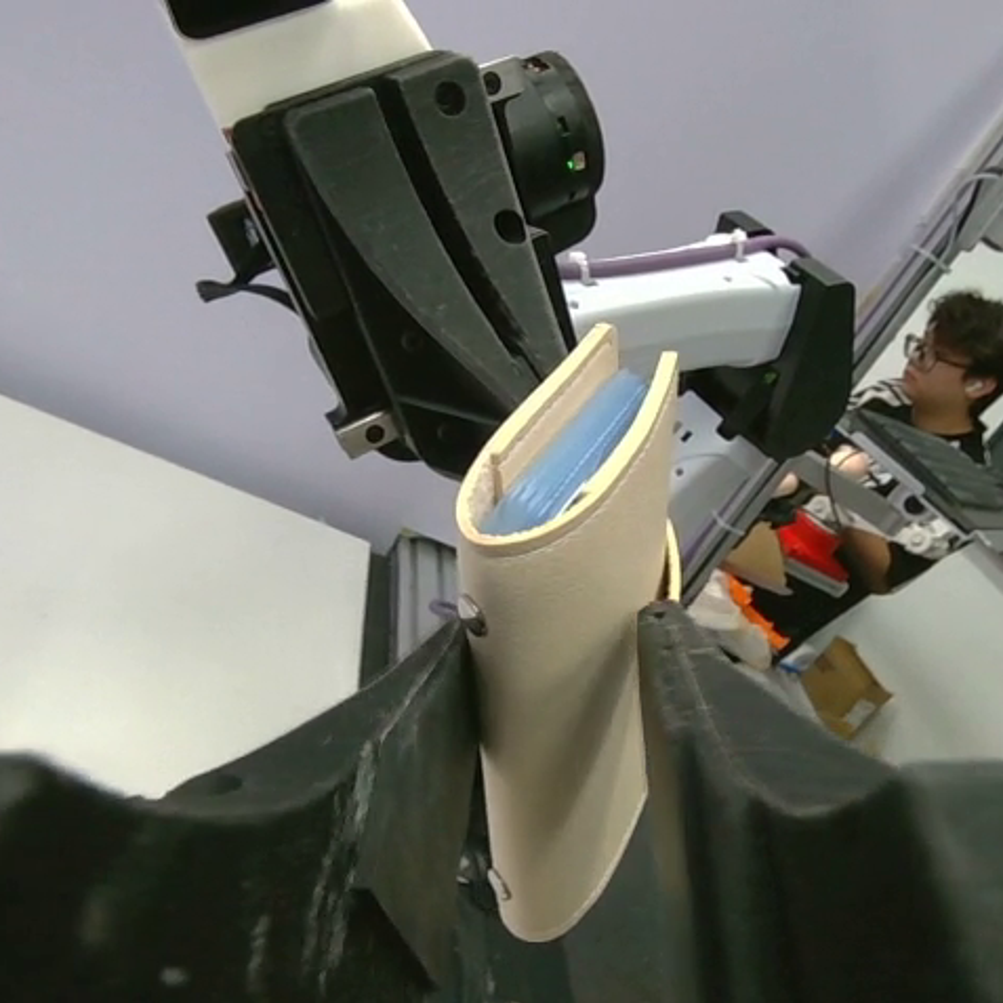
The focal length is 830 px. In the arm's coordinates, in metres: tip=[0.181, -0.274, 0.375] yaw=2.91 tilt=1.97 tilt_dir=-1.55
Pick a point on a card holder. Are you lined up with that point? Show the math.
Card holder: pixel (560, 589)
Spot straight below the gripper: (565, 618)
Gap right in the picture ≈ -0.010 m
Gap up in the picture ≈ -0.025 m, ignoring height (the point only appears above the landing spot because of the viewpoint)
Picture right, in the arm's axes = (cos(yaw), sin(yaw)) = (cos(2.91), sin(2.91)) = (-0.973, 0.230)
Picture up, in the arm's axes = (-sin(yaw), cos(yaw)) = (-0.230, -0.973)
Move = gap right × picture right + gap up × picture up = -0.010 × (-0.973, 0.230) + (-0.025) × (-0.230, -0.973) = (0.015, 0.022) m
New position = tip + move = (0.181, -0.274) + (0.015, 0.022) = (0.196, -0.252) m
Length of the move = √(0.015² + 0.022²) = 0.027 m
Lined up (within 0.02 m)? 0.027 ≥ 0.02, so no
